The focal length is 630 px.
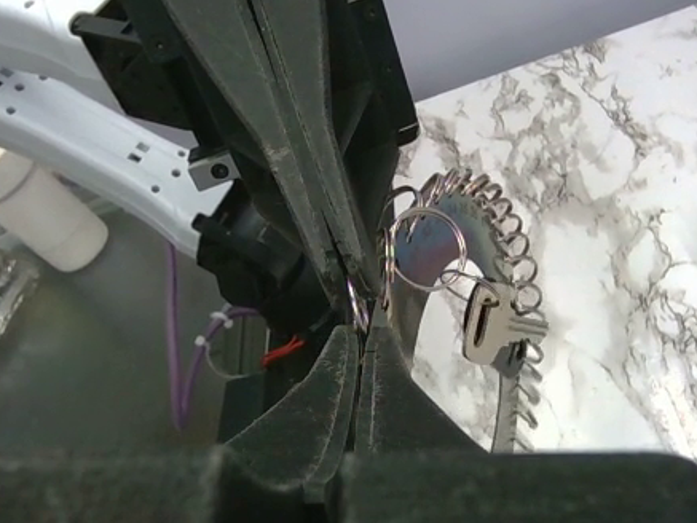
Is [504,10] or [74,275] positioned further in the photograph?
[74,275]

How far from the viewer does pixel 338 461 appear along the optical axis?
72mm

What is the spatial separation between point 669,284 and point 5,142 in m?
0.485

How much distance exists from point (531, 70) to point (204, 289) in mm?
406

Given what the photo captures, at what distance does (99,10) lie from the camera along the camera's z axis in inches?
12.32

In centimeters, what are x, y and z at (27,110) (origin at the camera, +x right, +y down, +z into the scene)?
(-21.8, -10.3, 43.8)

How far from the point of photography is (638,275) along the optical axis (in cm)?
44.8

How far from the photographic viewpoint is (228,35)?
15.6 cm

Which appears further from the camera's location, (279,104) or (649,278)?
(649,278)

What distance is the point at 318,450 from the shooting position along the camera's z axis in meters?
0.078

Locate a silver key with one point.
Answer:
(496, 327)

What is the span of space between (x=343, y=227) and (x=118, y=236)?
2.246 feet

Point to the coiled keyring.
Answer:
(477, 214)

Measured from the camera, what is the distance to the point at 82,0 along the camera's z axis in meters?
0.322

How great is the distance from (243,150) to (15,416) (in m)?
0.580

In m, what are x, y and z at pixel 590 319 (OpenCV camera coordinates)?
(0.176, 0.042, 0.443)

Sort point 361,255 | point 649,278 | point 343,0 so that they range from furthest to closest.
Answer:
point 649,278
point 343,0
point 361,255

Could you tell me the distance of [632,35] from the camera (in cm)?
60.9

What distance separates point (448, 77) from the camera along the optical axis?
0.702 meters
